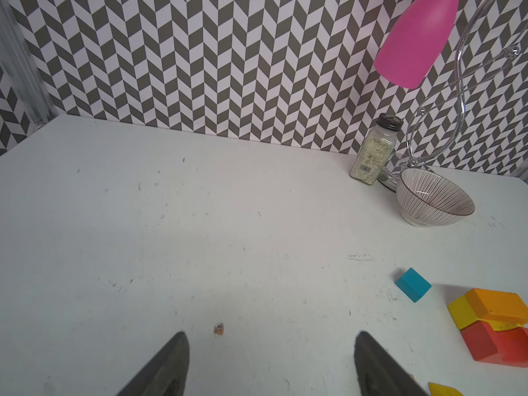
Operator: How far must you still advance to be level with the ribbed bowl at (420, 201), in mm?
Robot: about 244 mm
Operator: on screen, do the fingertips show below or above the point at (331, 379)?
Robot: above
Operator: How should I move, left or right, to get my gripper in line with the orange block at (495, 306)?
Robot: right
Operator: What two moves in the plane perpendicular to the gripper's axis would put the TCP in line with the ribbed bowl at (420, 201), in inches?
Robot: 9.1 in right and 1.6 in down
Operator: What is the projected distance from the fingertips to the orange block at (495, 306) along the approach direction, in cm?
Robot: about 11.0 cm
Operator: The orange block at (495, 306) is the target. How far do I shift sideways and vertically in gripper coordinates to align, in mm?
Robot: 248 mm right and 99 mm down
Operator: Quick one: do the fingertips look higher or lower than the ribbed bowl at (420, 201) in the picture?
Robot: lower
